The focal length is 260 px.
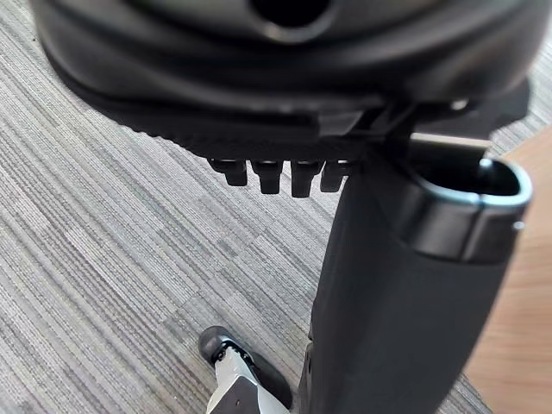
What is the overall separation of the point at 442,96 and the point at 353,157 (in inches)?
1.02

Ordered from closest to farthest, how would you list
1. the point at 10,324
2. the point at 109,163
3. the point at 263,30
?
the point at 263,30 < the point at 10,324 < the point at 109,163

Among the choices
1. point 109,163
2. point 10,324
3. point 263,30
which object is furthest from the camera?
point 109,163

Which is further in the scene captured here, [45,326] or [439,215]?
[45,326]

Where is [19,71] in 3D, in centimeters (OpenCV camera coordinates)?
(-61.1, -34.2, 57.1)

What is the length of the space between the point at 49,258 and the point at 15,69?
47.1 cm

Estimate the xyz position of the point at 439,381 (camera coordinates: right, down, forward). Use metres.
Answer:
(0.032, 0.034, 0.054)

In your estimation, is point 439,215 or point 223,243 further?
point 223,243

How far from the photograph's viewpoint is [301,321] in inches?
19.90

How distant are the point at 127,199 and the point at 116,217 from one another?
0.137 feet

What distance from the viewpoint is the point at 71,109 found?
1.848ft

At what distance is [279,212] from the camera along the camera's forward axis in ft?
1.886

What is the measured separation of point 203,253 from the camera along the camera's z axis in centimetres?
51.5

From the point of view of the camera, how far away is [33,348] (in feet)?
1.363

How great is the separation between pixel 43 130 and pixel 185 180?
0.309m

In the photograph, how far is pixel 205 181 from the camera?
0.566 meters

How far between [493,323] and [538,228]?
170 millimetres

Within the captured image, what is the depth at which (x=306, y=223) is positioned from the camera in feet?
1.896

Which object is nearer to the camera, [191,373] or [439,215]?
[439,215]

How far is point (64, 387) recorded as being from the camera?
1.334 ft

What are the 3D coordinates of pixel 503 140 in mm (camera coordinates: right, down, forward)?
(684, -253, 805)

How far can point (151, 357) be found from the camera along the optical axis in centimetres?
44.3

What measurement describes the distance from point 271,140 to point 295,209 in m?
0.527
